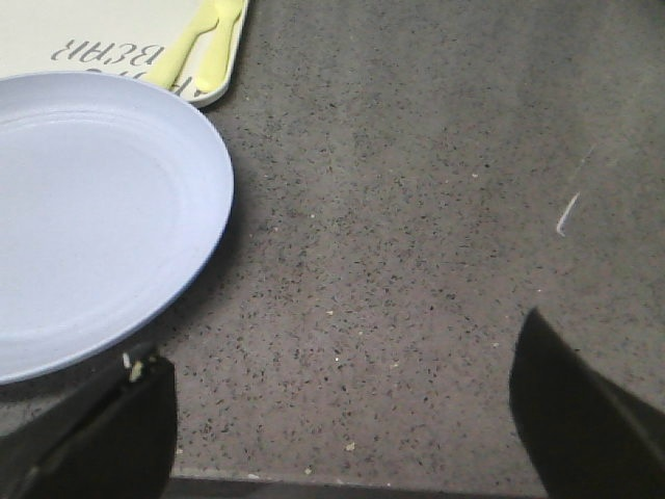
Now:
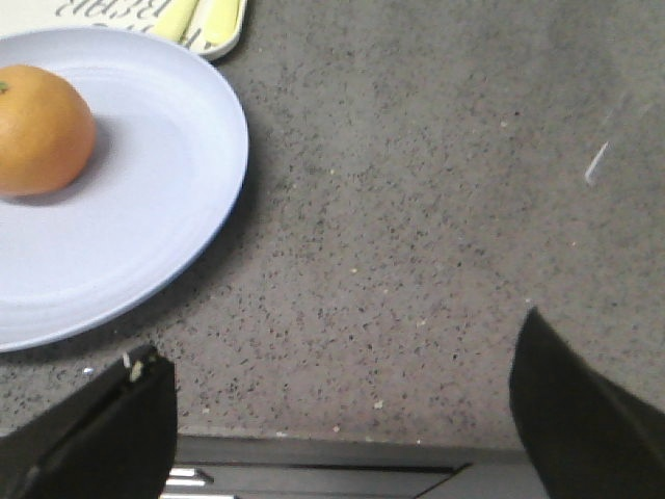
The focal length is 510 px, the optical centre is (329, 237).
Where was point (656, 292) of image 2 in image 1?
[616, 339]
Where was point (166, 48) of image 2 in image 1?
[156, 94]
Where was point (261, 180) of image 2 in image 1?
[243, 222]
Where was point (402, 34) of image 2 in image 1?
[382, 88]
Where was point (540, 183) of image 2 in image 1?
[509, 232]
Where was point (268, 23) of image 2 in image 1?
[255, 73]
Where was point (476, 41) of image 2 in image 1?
[450, 97]
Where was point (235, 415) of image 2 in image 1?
[208, 456]
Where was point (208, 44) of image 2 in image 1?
[198, 91]
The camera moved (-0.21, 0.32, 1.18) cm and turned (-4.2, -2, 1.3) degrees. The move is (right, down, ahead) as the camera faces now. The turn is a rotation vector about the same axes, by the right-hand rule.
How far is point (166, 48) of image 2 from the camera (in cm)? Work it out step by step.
Match in image 1: (156, 94)
Lens distortion: small
Without the rotation = (156, 94) rotated by (4.2, 2, -1.3) degrees = (168, 59)
Shift in y = 59 - 48 = 11 px
Pixels from centre = 59 - 237 = -178 px
Depth = (focal length × move down - pixels from centre × move ahead) / shift = (510 × 0.32 - (-178) × 1.18) / 11 = (163.2 - (-210.04)) / 11 = 373.24 / 11 = 33.9 cm
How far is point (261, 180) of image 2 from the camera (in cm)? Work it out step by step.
Match in image 1: (243, 222)
Lens distortion: small
Without the rotation = (243, 222) rotated by (4.2, 2, -1.3) degrees = (260, 186)
Shift in y = 186 - 180 = 6 px, too small to triangulate
Estimated depth ≈ 31.1 cm
